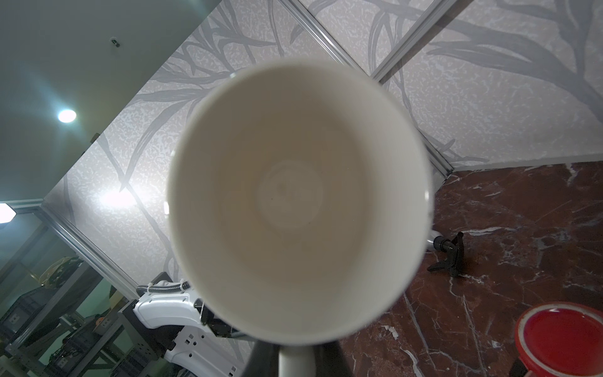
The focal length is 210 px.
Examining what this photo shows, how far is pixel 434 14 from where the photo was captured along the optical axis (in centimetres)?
41.3

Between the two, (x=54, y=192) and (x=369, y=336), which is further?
(x=54, y=192)

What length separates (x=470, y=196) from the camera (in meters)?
0.562

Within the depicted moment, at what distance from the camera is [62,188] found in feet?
2.309

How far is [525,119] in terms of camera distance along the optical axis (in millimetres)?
458

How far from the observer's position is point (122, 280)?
0.707 metres

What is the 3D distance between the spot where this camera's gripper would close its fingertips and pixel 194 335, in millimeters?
440

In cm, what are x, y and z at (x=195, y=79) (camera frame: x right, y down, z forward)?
(-33.0, -35.0, 71.7)

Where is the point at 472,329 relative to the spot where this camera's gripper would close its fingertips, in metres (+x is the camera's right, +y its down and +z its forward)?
(0.300, 0.166, 0.258)

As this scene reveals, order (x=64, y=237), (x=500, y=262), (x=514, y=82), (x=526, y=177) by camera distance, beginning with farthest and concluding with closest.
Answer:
(x=64, y=237) → (x=526, y=177) → (x=514, y=82) → (x=500, y=262)

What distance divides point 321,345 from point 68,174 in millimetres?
991

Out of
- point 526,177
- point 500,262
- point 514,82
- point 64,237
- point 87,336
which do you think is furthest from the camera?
point 87,336

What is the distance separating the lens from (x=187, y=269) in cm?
6.2

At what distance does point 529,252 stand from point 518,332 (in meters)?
0.208

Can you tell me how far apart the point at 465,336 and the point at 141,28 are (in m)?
2.402

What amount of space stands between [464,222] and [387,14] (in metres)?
0.512

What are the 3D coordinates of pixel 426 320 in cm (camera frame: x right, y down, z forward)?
(26.7, 24.5, 42.4)

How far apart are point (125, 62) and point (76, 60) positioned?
351mm

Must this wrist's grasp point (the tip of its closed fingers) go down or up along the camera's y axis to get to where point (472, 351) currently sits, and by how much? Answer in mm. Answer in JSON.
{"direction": "down", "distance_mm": 186}

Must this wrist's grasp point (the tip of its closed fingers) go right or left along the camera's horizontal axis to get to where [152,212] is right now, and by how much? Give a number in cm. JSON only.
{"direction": "left", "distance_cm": 48.4}

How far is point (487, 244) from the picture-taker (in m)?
0.433

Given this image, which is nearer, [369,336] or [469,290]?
[469,290]

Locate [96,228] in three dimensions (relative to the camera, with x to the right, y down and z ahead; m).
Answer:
(-0.667, 0.122, 0.716)

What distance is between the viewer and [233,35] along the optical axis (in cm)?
72.0

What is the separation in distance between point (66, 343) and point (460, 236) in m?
2.945

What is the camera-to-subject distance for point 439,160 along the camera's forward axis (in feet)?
2.425

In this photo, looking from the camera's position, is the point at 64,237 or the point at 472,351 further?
the point at 64,237
